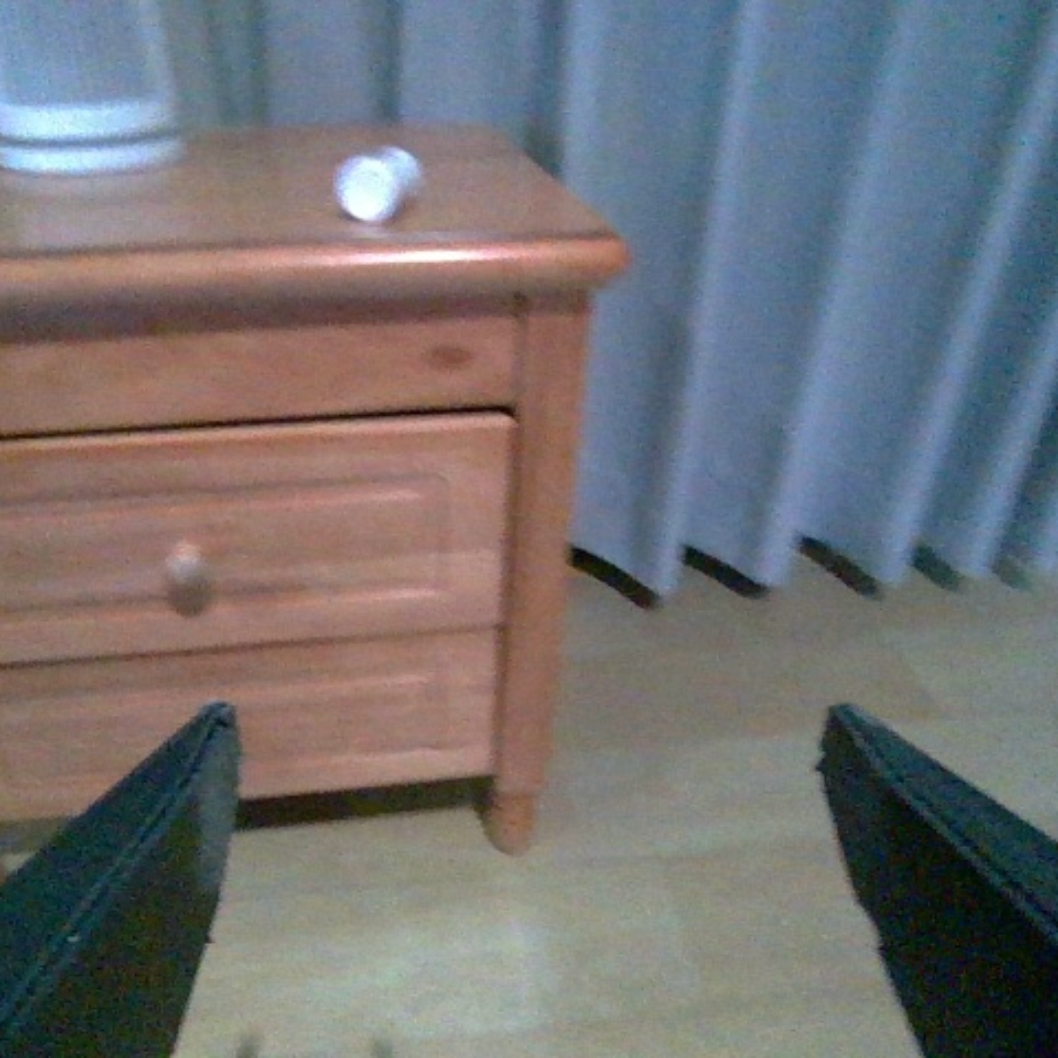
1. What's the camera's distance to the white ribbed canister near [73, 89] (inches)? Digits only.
22.3
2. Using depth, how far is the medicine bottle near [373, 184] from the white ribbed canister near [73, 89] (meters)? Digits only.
0.266
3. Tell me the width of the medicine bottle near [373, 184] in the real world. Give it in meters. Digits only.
0.033
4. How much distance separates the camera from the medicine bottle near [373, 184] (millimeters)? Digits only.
442
